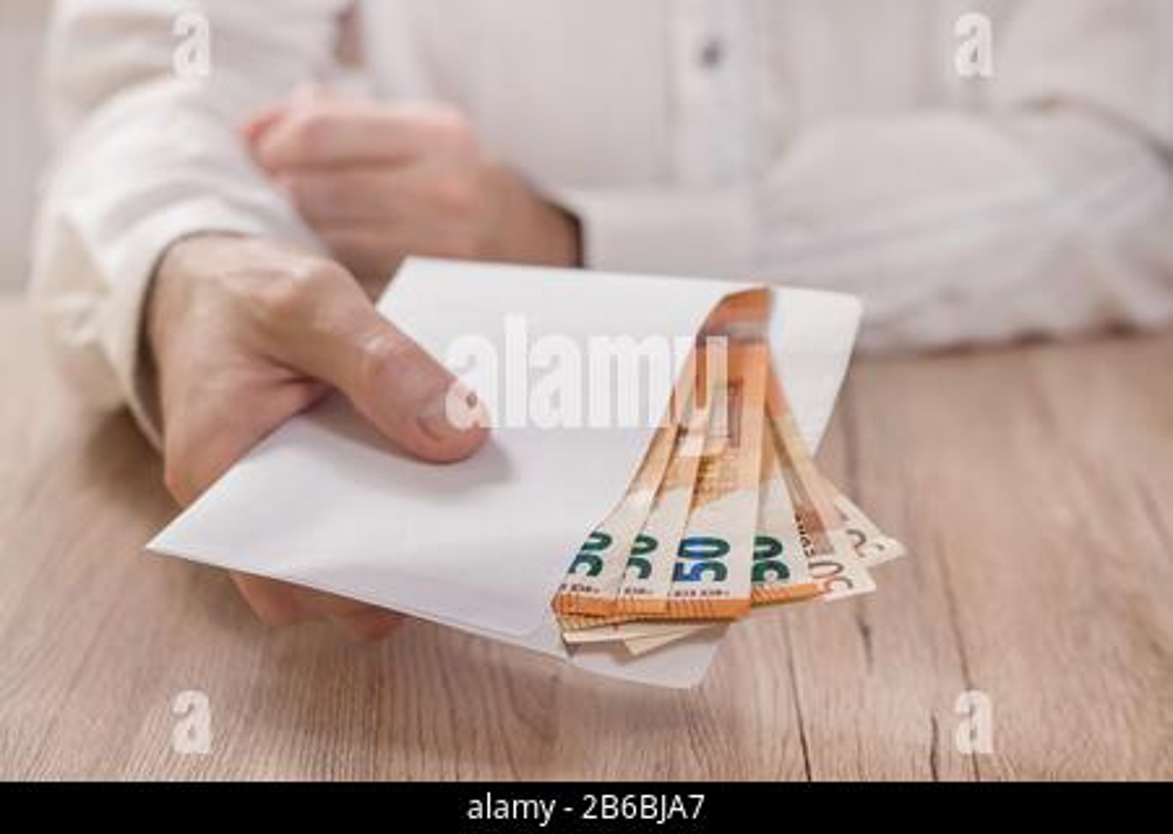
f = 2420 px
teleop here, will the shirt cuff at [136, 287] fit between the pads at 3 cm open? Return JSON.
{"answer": false}
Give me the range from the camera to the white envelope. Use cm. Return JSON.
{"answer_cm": 64.8}
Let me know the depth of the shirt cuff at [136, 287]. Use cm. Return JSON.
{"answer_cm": 75.5}
